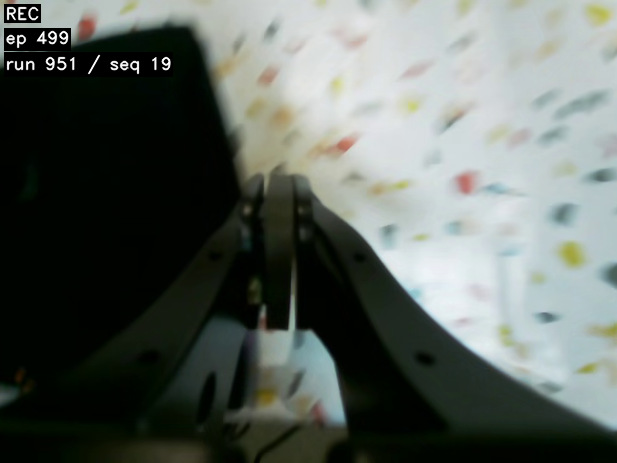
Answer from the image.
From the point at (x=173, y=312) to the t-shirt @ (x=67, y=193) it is 18.5 cm.
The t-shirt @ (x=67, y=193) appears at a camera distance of 20.2 cm.
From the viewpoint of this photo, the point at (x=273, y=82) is 19.3 cm away.
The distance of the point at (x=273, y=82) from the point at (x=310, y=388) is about 17.7 cm.
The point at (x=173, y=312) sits 6.6 cm from the camera.
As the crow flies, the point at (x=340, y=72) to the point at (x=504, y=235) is 11.9 cm.
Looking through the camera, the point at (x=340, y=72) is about 18.8 cm away.
